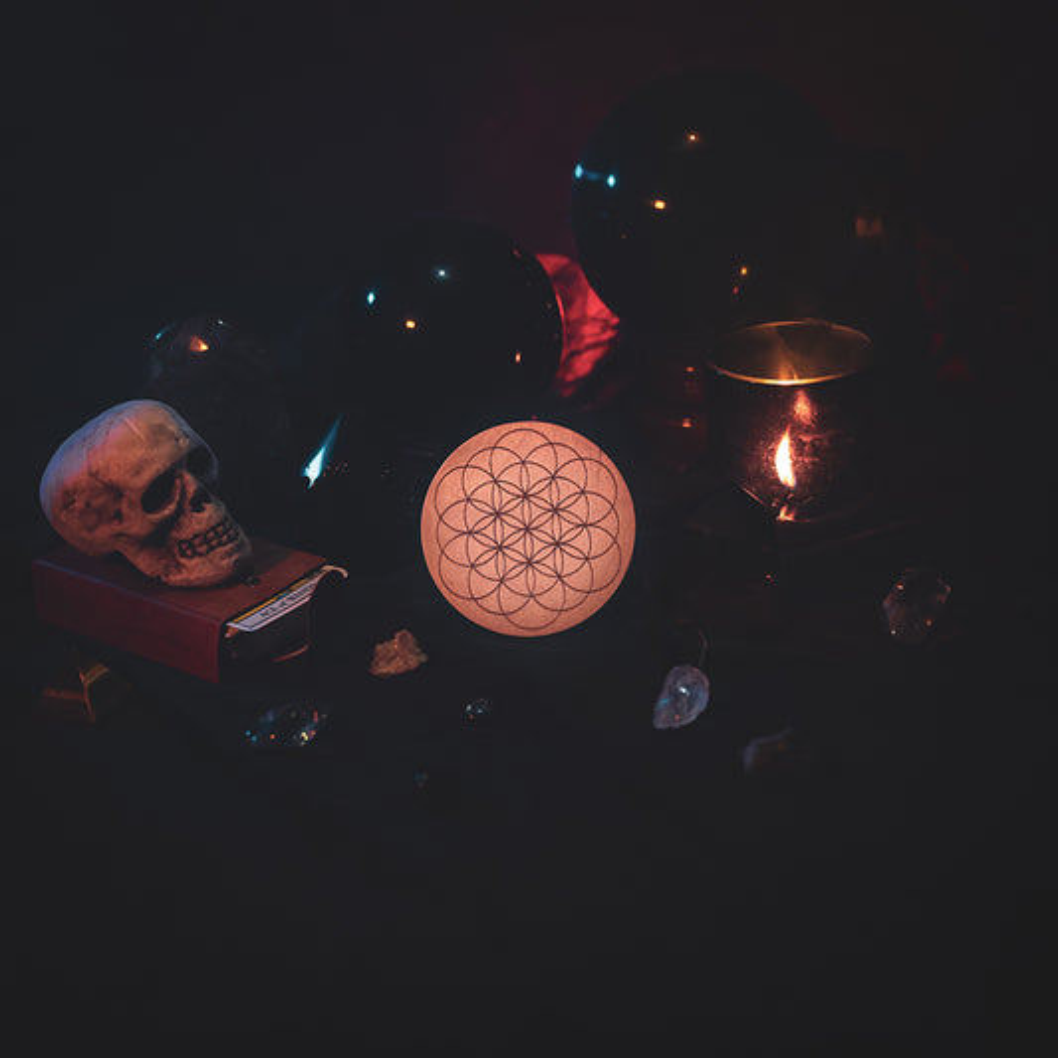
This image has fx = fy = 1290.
Question: For the wooden disc at (529, 529), is its width over 18 centimeters? Return a boolean.
Answer: false

Question: For the metal candle holder at (794, 415), is its width over 6 centimeters? Return a boolean.
Answer: true

Question: For the human skull replica at (143, 497), is its width over 20 centimeters? Return a boolean.
Answer: false

Question: For the clear quartz crystal at (286, 727), is its width over 0.8 centimeters? Return a boolean.
Answer: true

